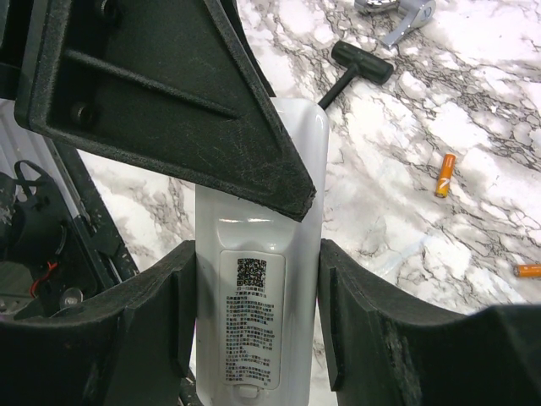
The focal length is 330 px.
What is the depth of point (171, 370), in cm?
10.1
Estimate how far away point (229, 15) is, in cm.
12.5
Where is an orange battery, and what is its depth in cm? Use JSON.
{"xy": [442, 190], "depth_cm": 30.9}
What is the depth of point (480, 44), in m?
0.360
